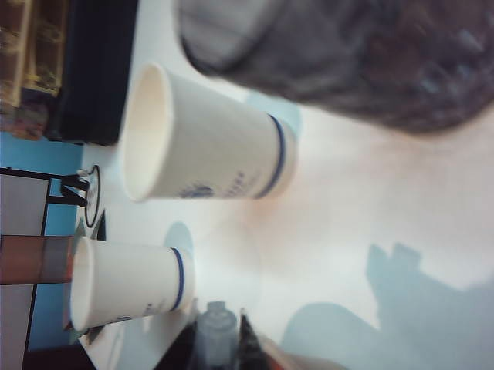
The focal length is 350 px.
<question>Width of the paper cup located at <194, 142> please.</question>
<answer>0.057 m</answer>
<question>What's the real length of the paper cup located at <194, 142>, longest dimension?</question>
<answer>0.102 m</answer>
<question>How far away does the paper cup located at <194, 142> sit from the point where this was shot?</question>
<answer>0.164 m</answer>
